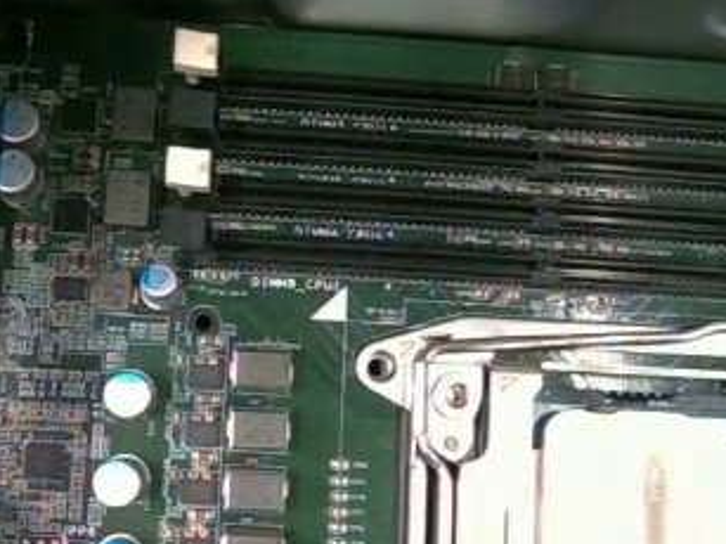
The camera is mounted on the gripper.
dist the spot at pixel <10, 13> to the cpu cover near <604, 367> (inches) = 5.0
depth of the spot at pixel <228, 114> (inches) = 6.8
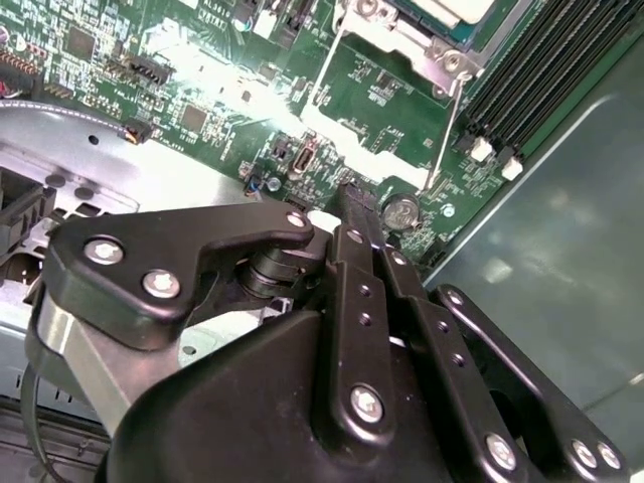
dist the spot at pixel <325, 334> to the silver cpu cover near <405, 40> (inches) = 5.7
depth of the thin metal locking lever near <446, 130> (inches) = 7.8
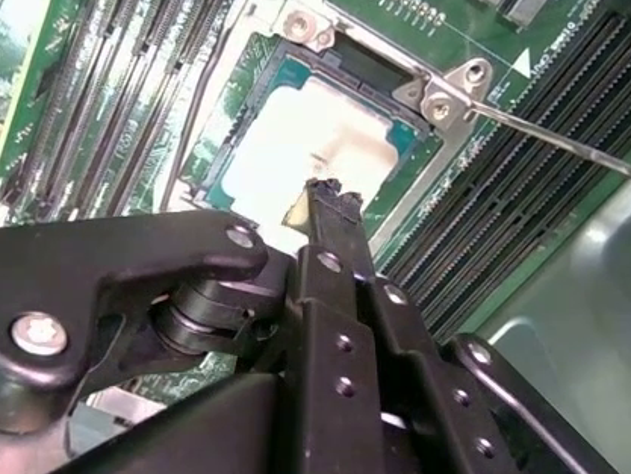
dist the spot at pixel <462, 229> to the spot at pixel <439, 471> (inches) = 4.9
depth of the cpu near <317, 146> (inches) = 7.0
